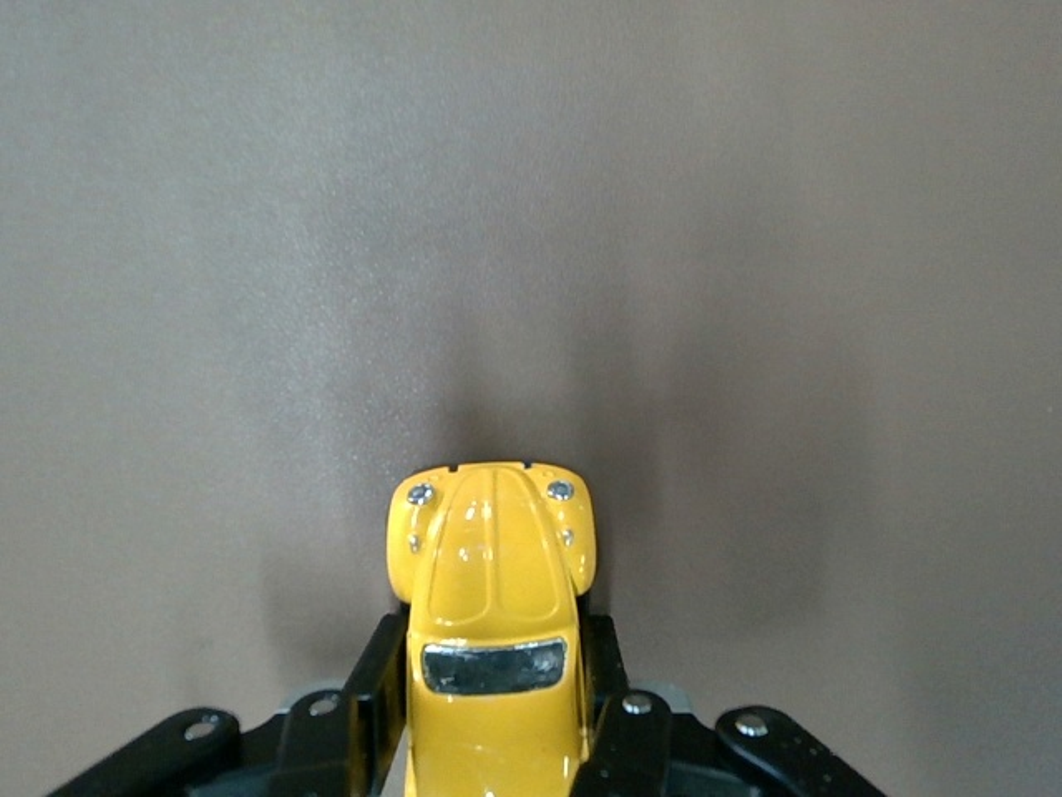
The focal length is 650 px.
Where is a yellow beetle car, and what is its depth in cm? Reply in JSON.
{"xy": [492, 547], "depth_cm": 13.6}
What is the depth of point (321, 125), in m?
0.148
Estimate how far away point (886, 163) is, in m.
0.157
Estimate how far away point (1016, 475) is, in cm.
16.6
